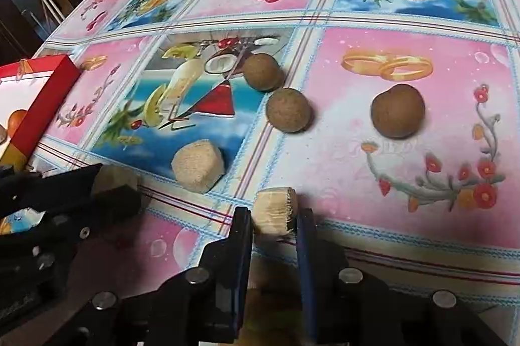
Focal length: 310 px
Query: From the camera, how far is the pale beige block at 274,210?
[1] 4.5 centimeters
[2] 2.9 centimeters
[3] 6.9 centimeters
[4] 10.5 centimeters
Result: 4
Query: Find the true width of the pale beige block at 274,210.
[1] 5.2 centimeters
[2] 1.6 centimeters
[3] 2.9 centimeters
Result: 2
